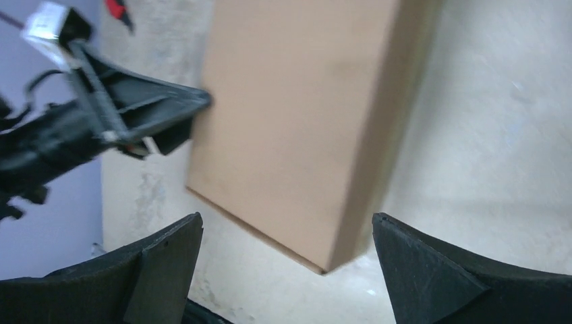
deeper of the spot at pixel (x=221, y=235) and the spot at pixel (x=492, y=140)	The spot at pixel (x=221, y=235)
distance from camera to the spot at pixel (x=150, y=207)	0.48 meters
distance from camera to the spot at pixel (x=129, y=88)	0.26 meters
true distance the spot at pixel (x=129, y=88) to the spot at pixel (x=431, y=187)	0.27 meters
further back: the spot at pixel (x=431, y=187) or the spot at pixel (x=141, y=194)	The spot at pixel (x=141, y=194)
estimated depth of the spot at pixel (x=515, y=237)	0.19 meters
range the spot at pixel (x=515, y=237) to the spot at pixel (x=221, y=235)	0.30 meters
